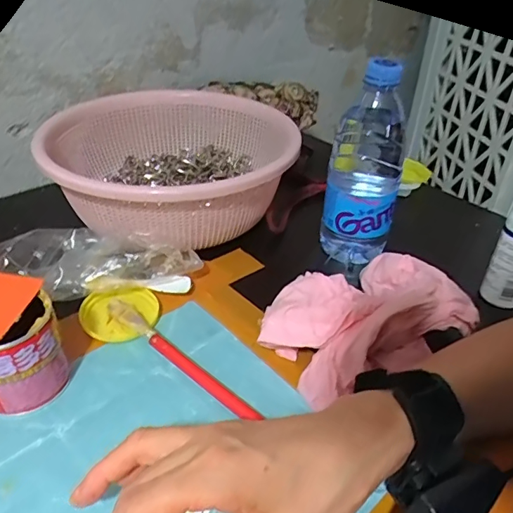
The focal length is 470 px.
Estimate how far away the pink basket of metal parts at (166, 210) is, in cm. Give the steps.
Edges: (32, 139), (279, 183)
True size ≈ 29.0 cm
Apparent size = √((279 − 32)² + (183 − 139)²) = 251 px
Depth = focal length × true size / apparent size = 470 × 29.0 / 251 = 54.3 cm
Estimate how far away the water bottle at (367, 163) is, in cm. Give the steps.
Edges: (381, 57), (350, 267)
True size ≈ 20.7 cm
Apparent size = √((381 − 350)² + (267 − 57)²) = 212 px
Depth = focal length × true size / apparent size = 470 × 20.7 / 212 = 45.9 cm
